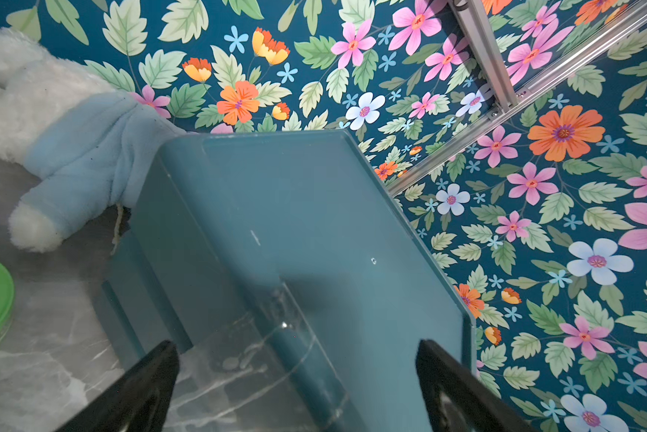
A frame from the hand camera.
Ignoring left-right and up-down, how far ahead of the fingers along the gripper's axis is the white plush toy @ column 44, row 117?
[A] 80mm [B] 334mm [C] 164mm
[C] 164mm

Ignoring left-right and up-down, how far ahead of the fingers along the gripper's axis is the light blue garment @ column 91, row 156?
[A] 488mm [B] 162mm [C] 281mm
[B] 162mm

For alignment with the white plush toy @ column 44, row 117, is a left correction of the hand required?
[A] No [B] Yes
[B] Yes

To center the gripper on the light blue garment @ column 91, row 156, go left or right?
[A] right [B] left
[B] left

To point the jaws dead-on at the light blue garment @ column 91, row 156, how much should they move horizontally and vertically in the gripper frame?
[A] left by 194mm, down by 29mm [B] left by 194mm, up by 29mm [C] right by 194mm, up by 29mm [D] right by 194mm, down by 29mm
[B] left by 194mm, up by 29mm

